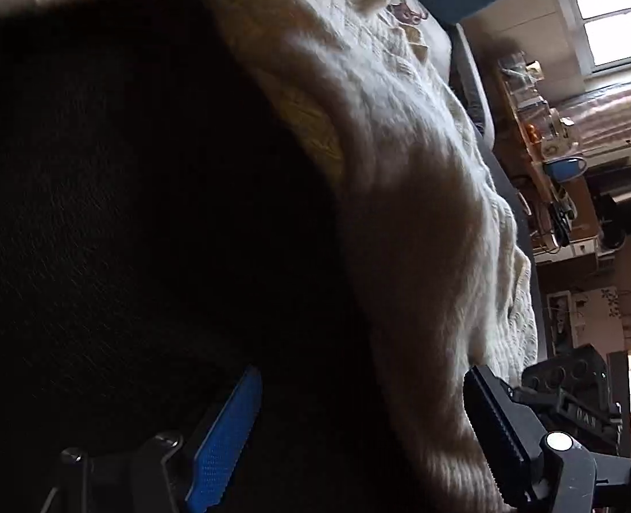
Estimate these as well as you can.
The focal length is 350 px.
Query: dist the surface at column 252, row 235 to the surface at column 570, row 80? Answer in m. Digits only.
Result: 1.80
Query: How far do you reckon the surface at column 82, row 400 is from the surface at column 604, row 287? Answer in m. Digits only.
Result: 3.13
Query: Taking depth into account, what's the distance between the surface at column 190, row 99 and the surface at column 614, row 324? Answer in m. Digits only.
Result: 3.04
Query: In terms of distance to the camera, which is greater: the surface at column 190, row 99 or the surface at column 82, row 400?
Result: surface at column 190, row 99
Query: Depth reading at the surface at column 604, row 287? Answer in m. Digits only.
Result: 2.12
